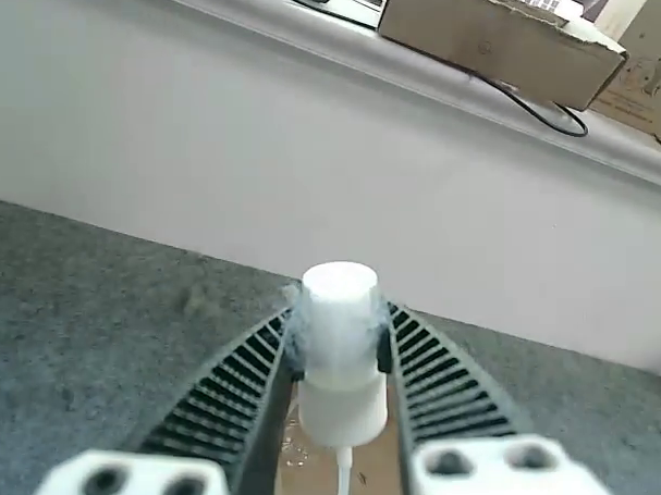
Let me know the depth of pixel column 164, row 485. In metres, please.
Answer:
approximately 0.073 m
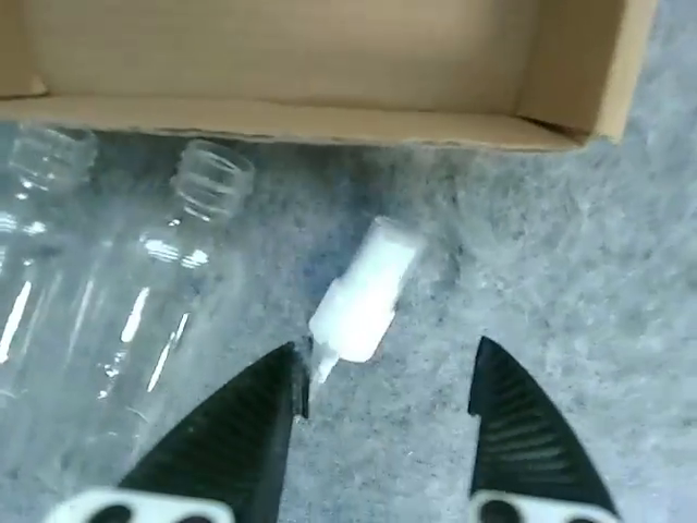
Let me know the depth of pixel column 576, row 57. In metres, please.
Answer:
approximately 0.110 m
